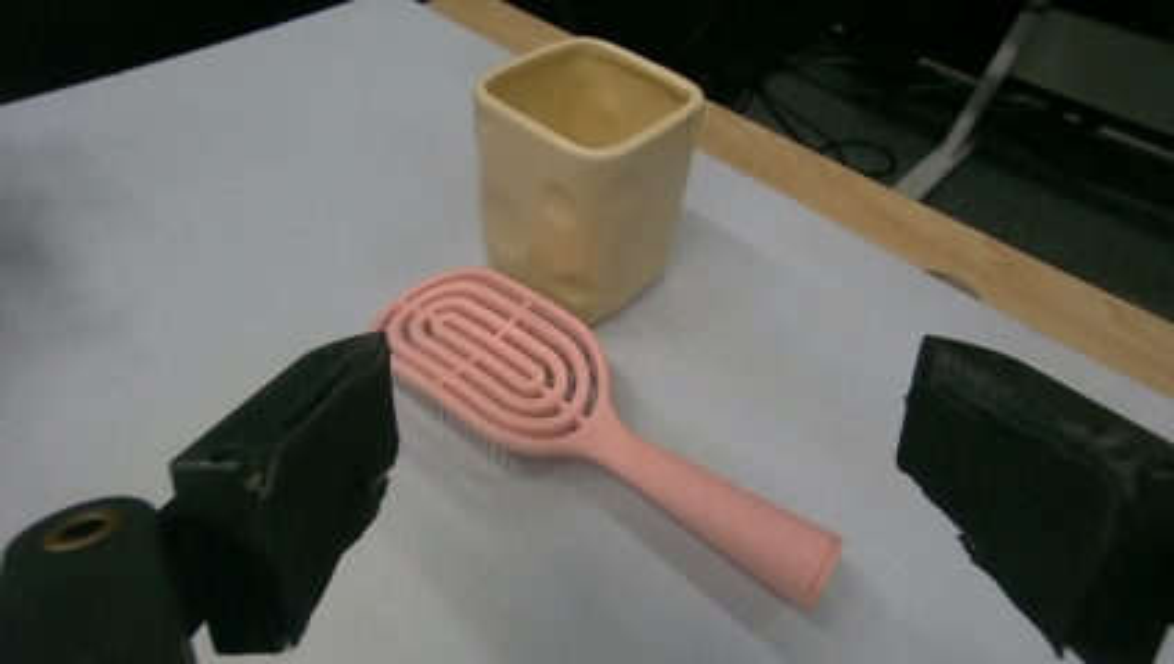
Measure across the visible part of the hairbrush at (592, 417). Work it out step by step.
True span ≈ 21.4 cm
Endpoints: (399, 302), (834, 562)
Span in the image = √((834 − 399)² + (562 − 302)²) = 507 px
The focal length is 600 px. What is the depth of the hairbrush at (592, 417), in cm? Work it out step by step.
Distance from the camera = focal length × true span / span in the image = 600 × 21.4 / 507 = 25.3 cm
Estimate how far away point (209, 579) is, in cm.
6.3
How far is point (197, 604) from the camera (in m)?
0.06
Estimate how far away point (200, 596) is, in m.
0.06
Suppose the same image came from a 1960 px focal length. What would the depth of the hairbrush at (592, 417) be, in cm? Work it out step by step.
Distance from the camera = focal length × true span / span in the image = 1960 × 21.4 / 507 = 82.7 cm
